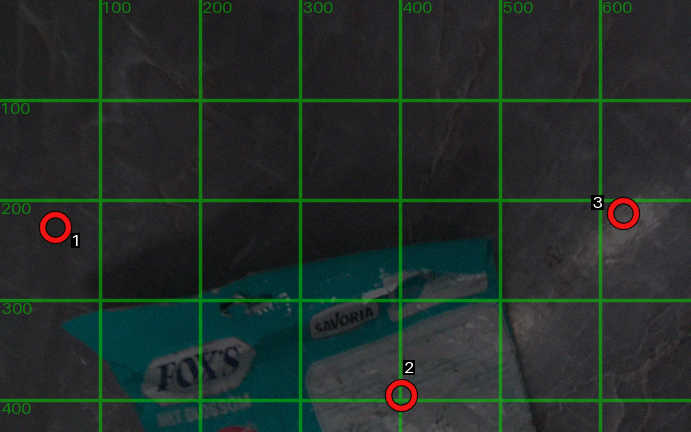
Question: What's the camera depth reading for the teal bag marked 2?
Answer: About 11.8 cm.

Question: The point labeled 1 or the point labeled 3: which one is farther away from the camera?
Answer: The point labeled 1.

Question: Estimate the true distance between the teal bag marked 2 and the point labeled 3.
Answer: About 8.1 cm.

